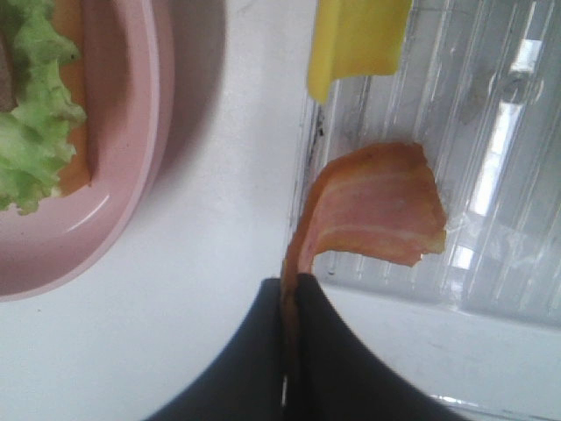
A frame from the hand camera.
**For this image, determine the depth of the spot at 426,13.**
0.148 m

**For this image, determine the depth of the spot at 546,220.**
0.167 m

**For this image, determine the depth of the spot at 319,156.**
0.172 m

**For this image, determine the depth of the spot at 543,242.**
0.170 m

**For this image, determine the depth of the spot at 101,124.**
0.173 m

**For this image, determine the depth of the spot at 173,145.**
0.180 m

